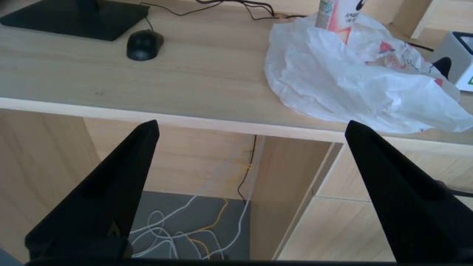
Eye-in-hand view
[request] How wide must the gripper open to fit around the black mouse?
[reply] 0.050 m
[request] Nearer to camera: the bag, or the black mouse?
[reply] the bag
